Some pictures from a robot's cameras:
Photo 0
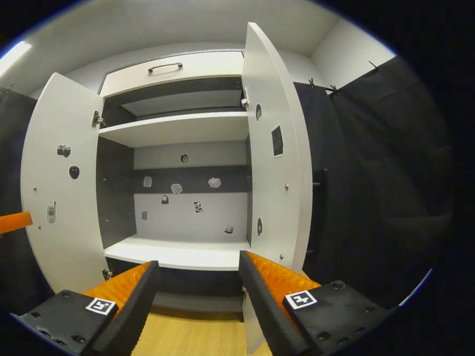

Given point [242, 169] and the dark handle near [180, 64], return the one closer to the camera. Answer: the dark handle near [180, 64]
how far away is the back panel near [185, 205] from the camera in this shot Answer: 26.7 inches
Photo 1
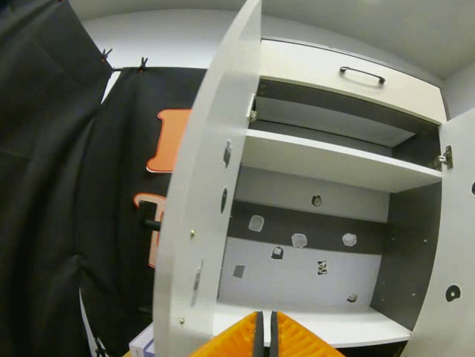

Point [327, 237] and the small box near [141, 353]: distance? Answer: 20.5 inches
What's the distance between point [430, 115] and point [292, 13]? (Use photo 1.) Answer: 55.0 inches
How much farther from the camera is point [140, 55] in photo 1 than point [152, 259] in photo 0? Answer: 23.1 inches
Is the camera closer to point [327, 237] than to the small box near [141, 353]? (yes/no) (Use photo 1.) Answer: no
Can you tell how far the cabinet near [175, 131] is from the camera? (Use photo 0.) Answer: 19.8 inches
